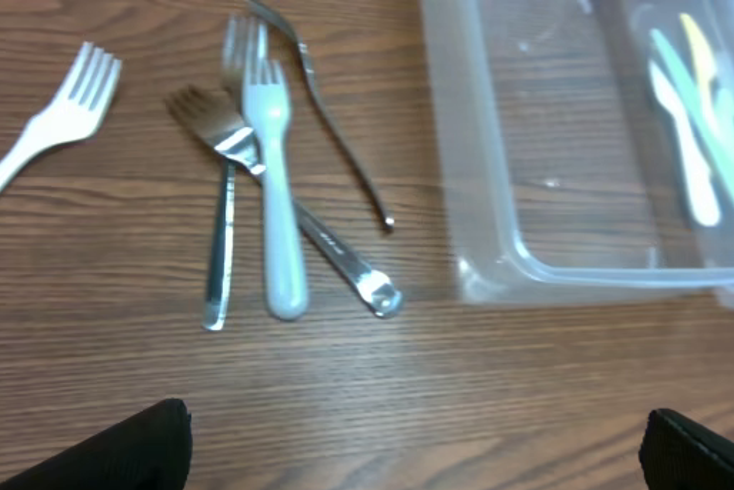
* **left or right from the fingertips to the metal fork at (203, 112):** left
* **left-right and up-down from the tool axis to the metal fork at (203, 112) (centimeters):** 12.4 left, 3.1 up
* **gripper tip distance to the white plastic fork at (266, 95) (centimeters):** 23.3
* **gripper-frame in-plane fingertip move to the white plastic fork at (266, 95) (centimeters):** 8.8 left, 3.9 up
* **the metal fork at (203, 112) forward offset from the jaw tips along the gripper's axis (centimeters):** 20.6
